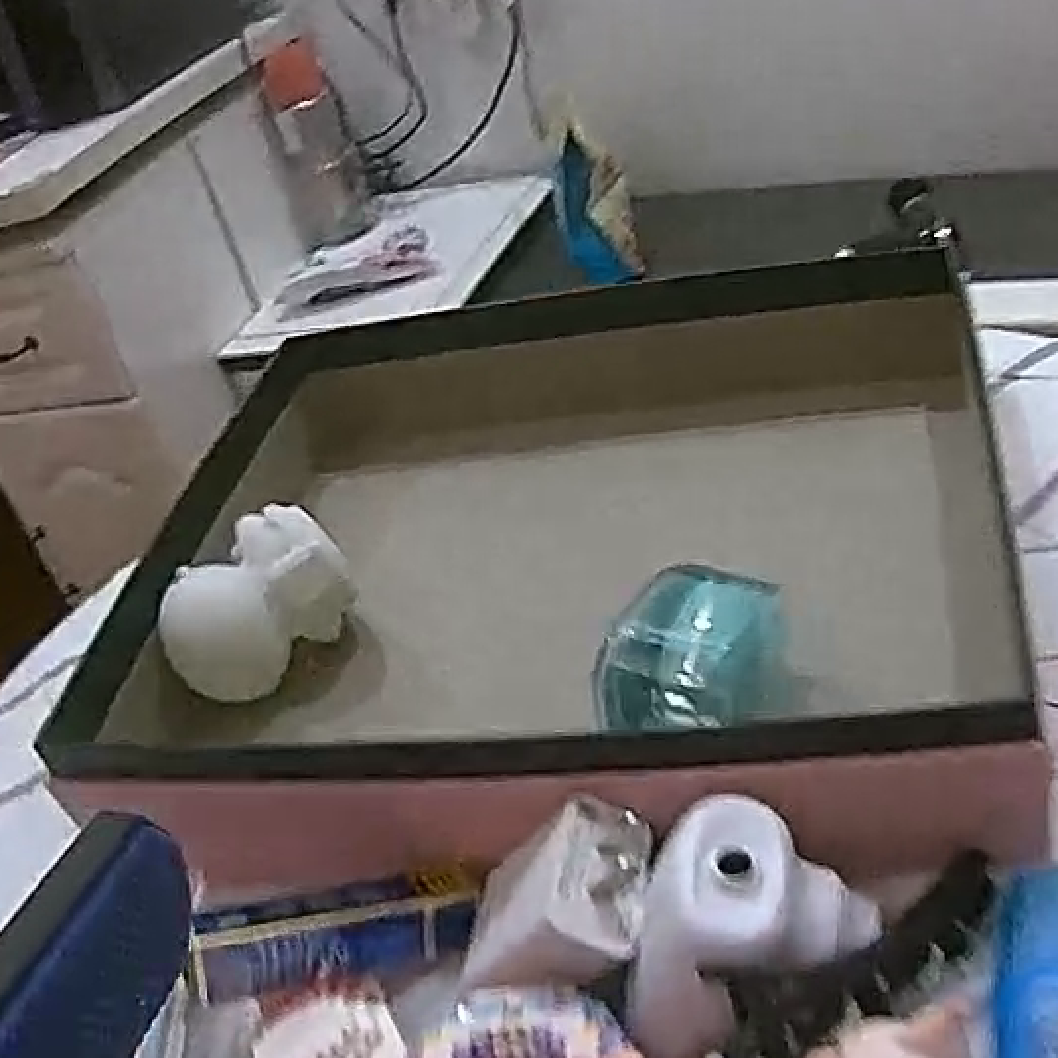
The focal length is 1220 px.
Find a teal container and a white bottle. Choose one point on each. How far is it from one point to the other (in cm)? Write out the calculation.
Teal container: pixel (695, 654), depth ≈ 31.1 cm
White bottle: pixel (725, 910), depth ≈ 24.7 cm
Gap across the image ≈ 4.7 cm
Depth gap = 31.1 - 24.7 = 6.4 cm
Total distance = sqrt(gap across the image^2 + depth gap^2) = sqrt(4.7^2 + 6.4^2) = 7.9 cm
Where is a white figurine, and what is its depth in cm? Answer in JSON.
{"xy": [261, 614], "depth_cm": 37.8}
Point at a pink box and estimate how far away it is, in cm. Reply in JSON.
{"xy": [912, 802], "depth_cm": 27.9}
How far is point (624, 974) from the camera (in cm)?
26.7
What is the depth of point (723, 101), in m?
1.414
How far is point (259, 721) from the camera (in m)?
0.385
